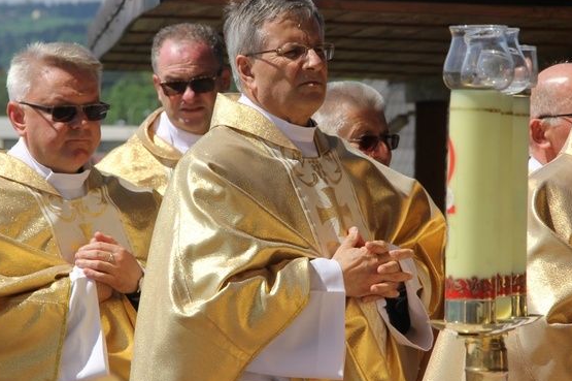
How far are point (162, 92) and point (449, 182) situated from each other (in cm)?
689

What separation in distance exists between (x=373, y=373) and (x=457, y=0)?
17.1ft

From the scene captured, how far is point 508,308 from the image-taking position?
3.36m

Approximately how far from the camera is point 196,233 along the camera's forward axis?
21.0ft

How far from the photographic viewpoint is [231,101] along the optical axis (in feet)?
23.4

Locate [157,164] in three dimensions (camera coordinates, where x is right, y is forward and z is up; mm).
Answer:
(-659, 10387, 132)

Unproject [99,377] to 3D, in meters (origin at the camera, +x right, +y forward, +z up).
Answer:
(-0.66, 7.22, -0.66)

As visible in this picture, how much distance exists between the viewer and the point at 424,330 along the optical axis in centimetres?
695

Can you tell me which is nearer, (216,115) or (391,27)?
(216,115)

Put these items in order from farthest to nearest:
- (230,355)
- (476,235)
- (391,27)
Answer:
1. (391,27)
2. (230,355)
3. (476,235)

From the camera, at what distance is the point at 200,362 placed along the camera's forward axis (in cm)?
628

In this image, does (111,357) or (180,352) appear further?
(111,357)

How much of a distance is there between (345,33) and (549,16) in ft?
6.47

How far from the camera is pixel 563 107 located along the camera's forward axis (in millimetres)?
8472

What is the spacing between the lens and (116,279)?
7309 mm

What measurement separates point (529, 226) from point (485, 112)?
123 inches

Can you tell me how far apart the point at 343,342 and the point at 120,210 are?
204 centimetres

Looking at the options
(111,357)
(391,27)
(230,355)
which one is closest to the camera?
(230,355)

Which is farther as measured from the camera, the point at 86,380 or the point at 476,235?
the point at 86,380

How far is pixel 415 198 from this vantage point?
24.5 ft

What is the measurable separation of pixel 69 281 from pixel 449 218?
13.4 feet

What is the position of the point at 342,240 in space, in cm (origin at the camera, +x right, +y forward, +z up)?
(19, 684, -17)

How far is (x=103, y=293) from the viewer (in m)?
7.45
